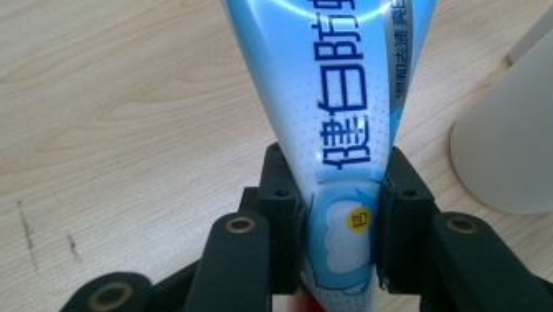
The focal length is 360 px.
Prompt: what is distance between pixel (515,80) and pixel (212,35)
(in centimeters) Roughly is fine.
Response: 18 centimeters

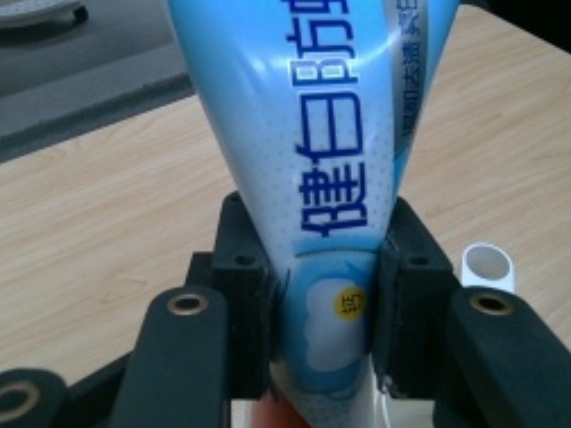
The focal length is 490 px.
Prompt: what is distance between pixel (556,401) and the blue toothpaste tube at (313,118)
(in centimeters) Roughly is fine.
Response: 5 centimeters

